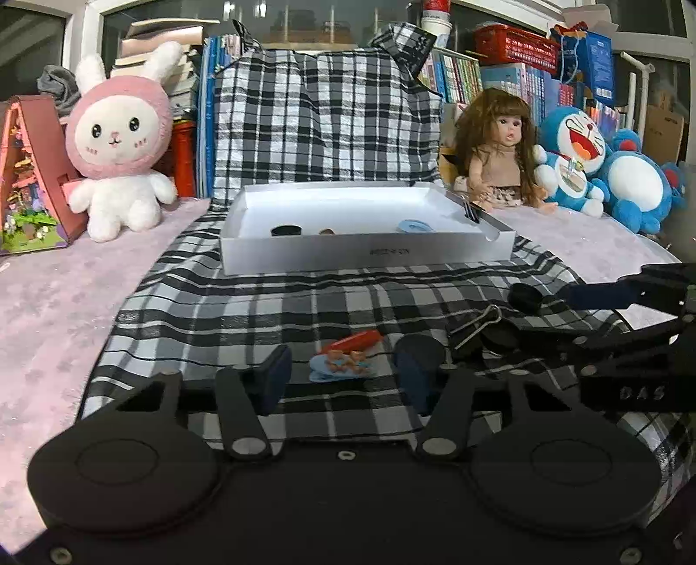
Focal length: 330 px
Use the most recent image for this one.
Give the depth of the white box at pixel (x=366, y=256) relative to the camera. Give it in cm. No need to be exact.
30 cm
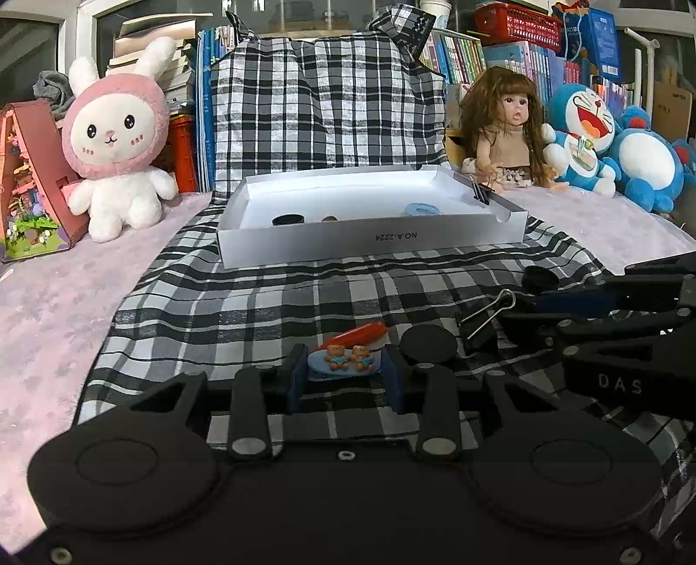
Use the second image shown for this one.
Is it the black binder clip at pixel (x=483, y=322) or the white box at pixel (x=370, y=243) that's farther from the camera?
the white box
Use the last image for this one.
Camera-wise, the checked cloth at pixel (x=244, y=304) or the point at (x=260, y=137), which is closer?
the checked cloth at pixel (x=244, y=304)
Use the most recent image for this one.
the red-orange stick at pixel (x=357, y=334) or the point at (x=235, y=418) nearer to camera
the point at (x=235, y=418)
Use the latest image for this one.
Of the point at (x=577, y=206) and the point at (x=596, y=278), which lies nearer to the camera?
the point at (x=596, y=278)
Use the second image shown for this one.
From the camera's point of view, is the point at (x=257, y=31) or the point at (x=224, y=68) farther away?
the point at (x=257, y=31)
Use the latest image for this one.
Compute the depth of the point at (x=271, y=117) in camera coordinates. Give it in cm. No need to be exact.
45 cm
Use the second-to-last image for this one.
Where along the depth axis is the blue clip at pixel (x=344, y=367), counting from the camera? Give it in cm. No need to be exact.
18 cm
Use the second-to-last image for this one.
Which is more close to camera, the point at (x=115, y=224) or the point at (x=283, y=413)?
the point at (x=283, y=413)
